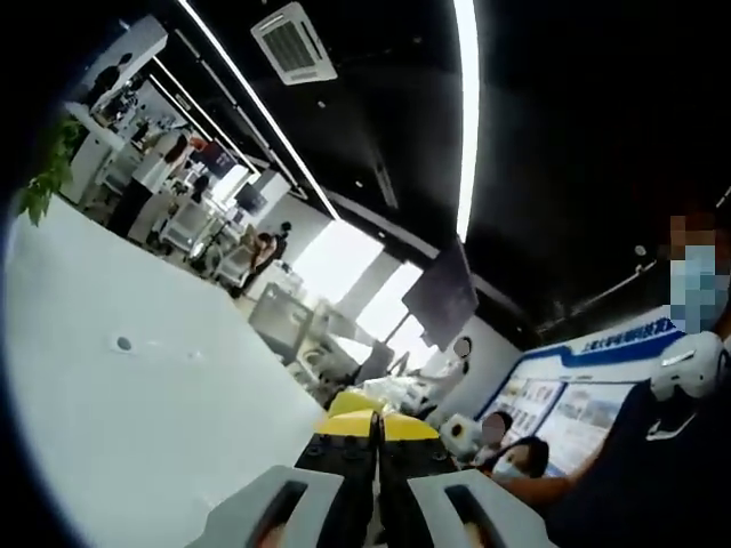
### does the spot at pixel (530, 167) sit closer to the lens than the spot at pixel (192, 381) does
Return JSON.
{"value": false}

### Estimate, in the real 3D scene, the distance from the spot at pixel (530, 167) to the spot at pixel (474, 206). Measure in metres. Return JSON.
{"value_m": 1.09}

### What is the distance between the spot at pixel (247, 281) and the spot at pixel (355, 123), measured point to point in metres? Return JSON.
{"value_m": 2.81}

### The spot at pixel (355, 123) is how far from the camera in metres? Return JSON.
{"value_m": 2.64}

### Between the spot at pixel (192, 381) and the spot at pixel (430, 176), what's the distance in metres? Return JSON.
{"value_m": 3.23}

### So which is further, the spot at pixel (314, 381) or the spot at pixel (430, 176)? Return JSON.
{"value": "spot at pixel (430, 176)"}

